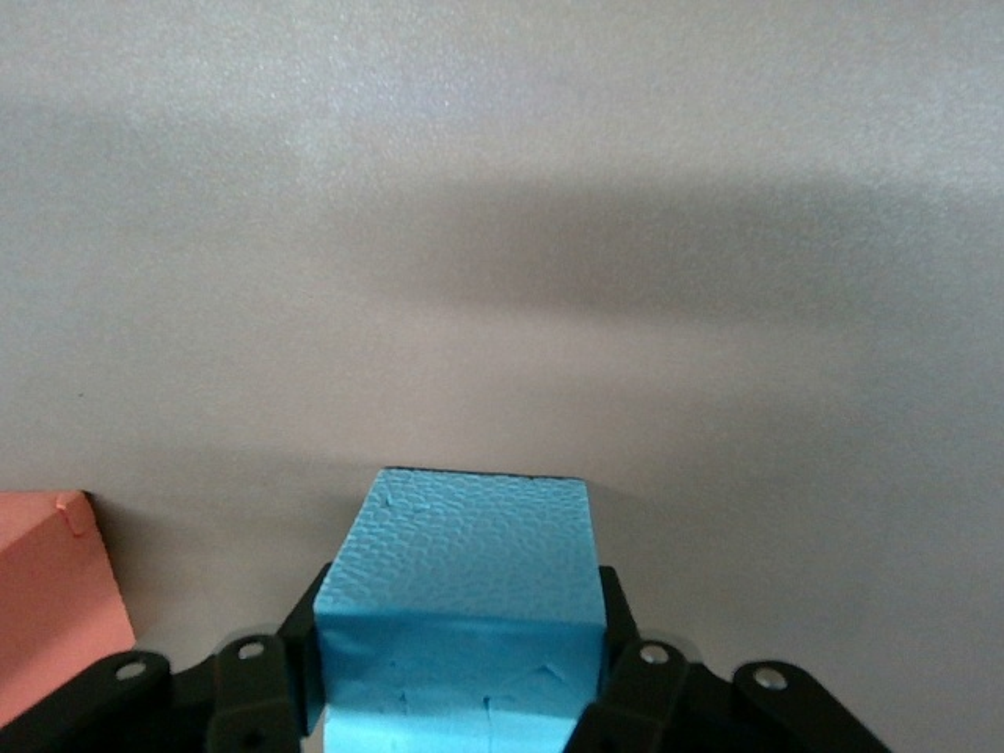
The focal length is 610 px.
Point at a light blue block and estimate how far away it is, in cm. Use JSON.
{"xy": [458, 607], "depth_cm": 12.6}
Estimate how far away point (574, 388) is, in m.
0.164
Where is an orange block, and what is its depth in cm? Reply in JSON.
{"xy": [65, 618], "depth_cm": 17.2}
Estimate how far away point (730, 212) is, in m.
0.147
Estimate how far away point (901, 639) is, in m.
0.189
